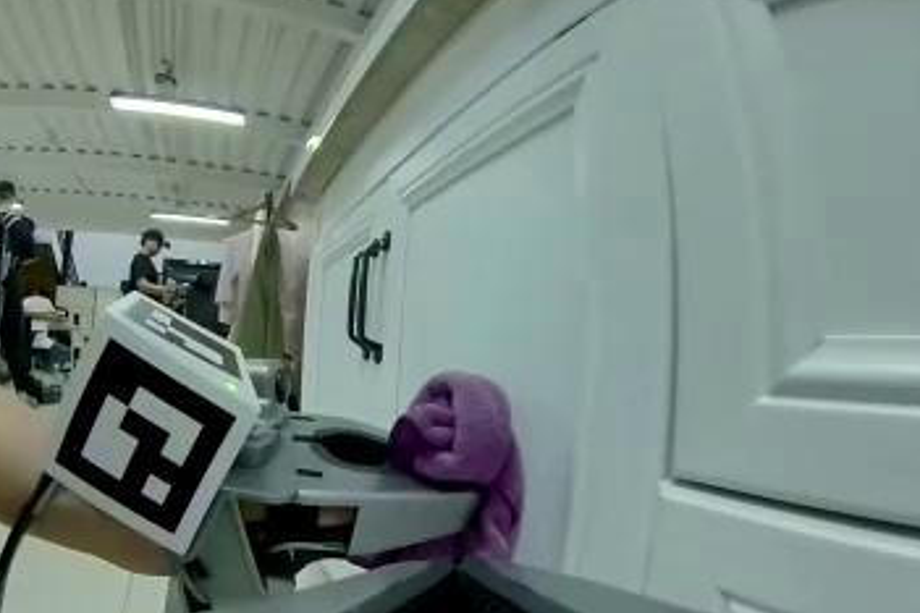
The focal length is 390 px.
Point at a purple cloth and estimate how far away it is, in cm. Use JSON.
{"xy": [457, 436], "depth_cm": 18.3}
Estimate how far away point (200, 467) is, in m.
0.12
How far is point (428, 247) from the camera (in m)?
0.30
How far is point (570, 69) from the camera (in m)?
0.17
